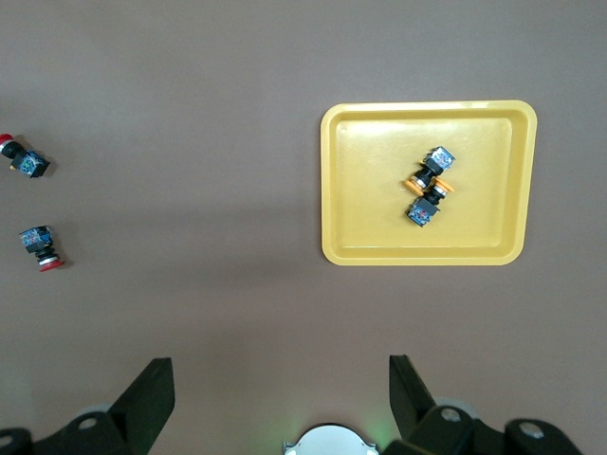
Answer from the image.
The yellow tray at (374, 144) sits 60.6 centimeters from the camera.
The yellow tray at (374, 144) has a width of 33.4 centimeters.
